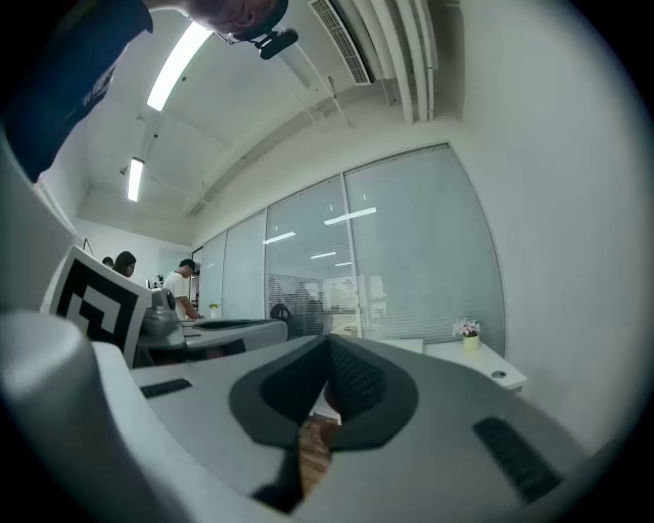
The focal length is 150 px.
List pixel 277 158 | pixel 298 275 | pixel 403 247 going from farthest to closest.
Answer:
pixel 277 158, pixel 298 275, pixel 403 247

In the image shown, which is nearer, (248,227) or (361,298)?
(361,298)

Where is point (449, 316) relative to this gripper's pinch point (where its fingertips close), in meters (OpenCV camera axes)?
(0.827, 0.330, 0.735)

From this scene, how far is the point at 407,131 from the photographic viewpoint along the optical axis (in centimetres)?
117.2

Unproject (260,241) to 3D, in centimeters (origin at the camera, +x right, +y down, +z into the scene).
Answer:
(-86.5, -22.8, 189.9)

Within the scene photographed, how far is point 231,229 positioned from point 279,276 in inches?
60.00

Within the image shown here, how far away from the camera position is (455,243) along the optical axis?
35.23 inches

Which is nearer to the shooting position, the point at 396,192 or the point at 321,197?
the point at 396,192

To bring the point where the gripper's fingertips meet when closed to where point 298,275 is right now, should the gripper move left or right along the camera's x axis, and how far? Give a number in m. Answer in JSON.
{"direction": "left", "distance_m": 0.269}

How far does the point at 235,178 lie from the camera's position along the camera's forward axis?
107.45 inches

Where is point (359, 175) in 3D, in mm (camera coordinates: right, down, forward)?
(311, -810, 1361)

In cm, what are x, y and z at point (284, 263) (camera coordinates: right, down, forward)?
(-45.2, 4.1, 161.5)

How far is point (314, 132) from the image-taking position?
1.802m

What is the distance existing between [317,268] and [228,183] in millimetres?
3038

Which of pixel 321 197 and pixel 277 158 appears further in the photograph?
pixel 277 158

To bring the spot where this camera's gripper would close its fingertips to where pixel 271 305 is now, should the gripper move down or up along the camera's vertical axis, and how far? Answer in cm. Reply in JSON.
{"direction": "down", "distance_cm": 46.5}

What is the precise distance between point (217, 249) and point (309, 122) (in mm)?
2684

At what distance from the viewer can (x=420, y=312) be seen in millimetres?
941

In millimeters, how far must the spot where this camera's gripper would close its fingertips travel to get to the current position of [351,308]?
1154

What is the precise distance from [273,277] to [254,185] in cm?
163.6

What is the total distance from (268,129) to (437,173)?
2264mm

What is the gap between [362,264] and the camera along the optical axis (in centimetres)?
121.1

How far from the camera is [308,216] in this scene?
157.0 cm

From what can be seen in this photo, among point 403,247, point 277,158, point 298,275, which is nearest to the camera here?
point 403,247

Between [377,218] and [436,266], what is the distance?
1.922 feet

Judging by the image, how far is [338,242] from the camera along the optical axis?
134.0 centimetres

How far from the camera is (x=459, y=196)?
908 millimetres
